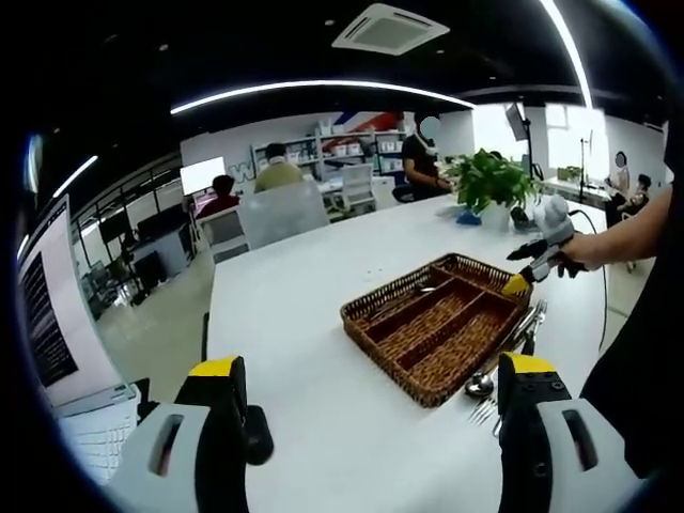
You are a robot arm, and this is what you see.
Check if point (408,201) is closer to camera than point (385,326). Reply YES or NO. NO
If I'm looking through this camera, how far away is point (211,136) in feet? about 10.9 feet
Nearer to camera: point (504,125), or point (250,245)? point (250,245)
distance from camera to point (203,296) in feet? about 7.0 feet
Let me know the depth of point (414,177). Answer in feet. about 5.5 feet
